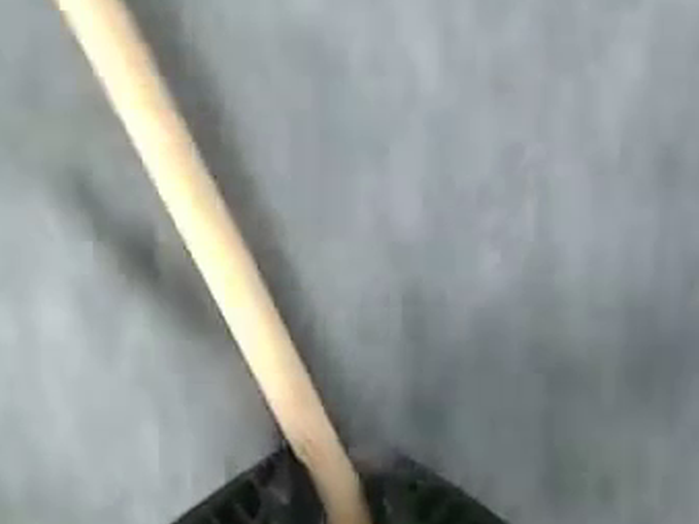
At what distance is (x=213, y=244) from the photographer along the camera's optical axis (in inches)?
4.03

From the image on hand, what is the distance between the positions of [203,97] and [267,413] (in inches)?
1.46

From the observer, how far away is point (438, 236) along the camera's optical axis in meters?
0.106

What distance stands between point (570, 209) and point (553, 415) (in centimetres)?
2.5

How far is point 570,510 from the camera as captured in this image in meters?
0.114

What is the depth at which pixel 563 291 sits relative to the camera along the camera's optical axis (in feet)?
0.351

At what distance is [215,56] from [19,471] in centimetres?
5.5

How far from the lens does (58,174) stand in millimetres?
106

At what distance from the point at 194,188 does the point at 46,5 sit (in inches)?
0.94

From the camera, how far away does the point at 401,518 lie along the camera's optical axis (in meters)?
0.105

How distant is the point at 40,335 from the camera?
110mm

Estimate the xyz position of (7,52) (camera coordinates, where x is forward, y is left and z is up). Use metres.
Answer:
(0.103, 0.036, 0.022)

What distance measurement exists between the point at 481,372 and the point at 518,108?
0.101 ft

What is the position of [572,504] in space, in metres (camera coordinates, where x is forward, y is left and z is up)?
(0.113, -0.028, -0.030)

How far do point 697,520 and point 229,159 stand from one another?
0.073 m

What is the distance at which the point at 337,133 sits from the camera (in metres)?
0.104

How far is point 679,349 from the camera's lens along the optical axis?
108 millimetres

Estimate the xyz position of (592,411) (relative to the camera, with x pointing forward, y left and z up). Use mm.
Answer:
(110, -30, -18)
